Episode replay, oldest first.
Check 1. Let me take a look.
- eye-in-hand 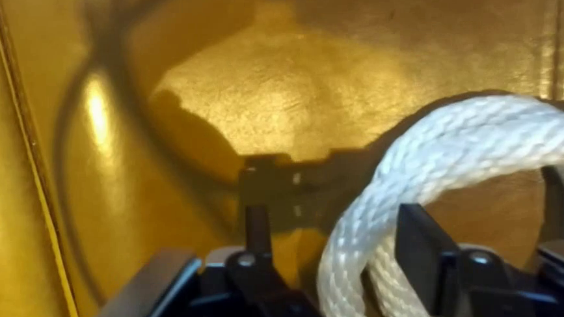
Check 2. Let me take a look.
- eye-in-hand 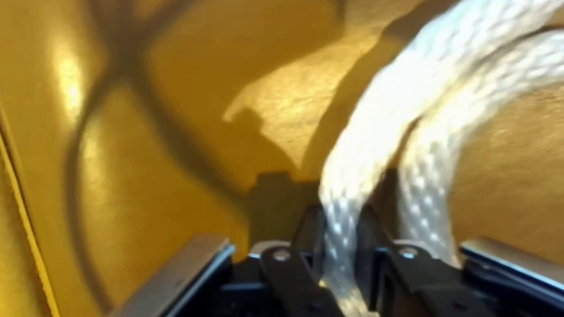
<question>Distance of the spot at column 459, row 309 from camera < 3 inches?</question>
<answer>No</answer>
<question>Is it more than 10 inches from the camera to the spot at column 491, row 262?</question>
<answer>No</answer>
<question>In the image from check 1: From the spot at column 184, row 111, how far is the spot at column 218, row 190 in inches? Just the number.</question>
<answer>1.4</answer>
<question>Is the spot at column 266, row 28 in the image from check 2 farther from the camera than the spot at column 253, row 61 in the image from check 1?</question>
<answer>No</answer>
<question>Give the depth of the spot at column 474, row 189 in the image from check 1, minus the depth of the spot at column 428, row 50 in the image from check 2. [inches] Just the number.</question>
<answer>2.2</answer>
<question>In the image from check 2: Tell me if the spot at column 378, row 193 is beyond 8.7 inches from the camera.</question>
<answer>No</answer>
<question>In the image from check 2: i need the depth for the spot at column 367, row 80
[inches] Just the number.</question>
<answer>6.5</answer>
